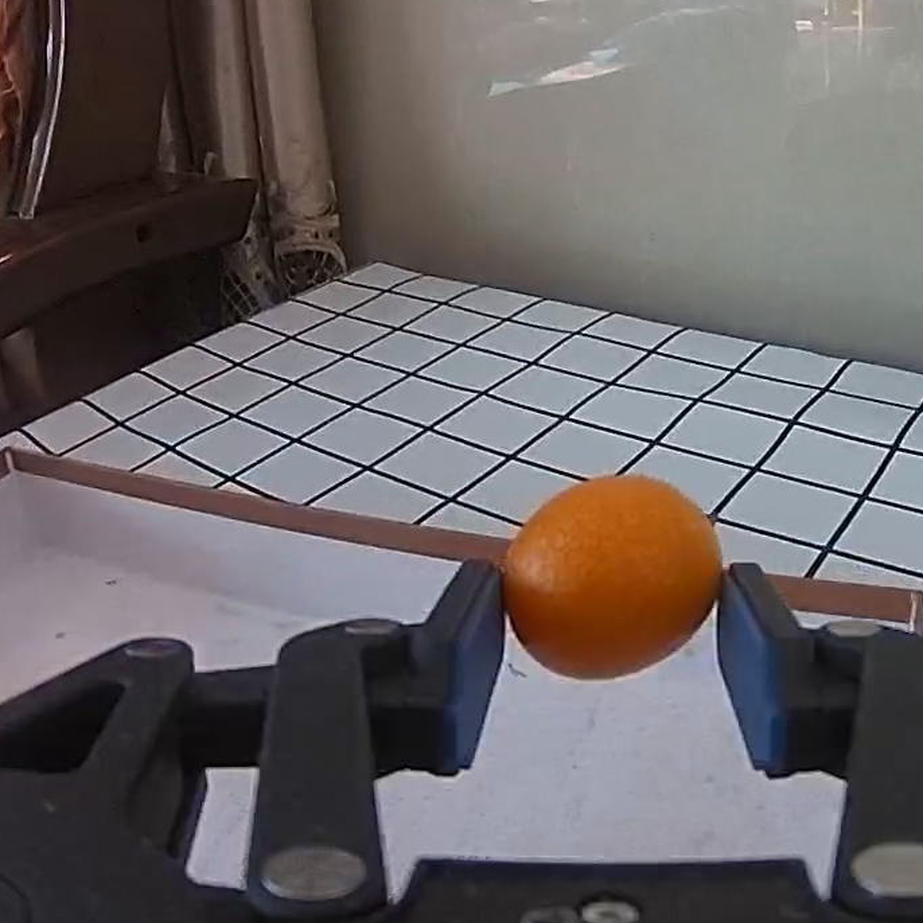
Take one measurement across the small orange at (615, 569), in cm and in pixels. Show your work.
Physical size ≈ 3.1 cm
Endpoints: (532, 653), (686, 499)
Size in the image = √((686 − 532)² + (653 − 499)²) = 218 px
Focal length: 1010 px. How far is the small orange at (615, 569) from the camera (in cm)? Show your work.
Distance = focal length × physical size / size in the image = 1010 × 3.1 / 218 = 14.4 cm
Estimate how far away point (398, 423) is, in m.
0.458
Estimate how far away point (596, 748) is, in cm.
26.6
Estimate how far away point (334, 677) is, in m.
0.085
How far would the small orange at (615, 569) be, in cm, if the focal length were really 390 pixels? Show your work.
Distance = focal length × physical size / size in the image = 390 × 3.1 / 218 = 5.5 cm
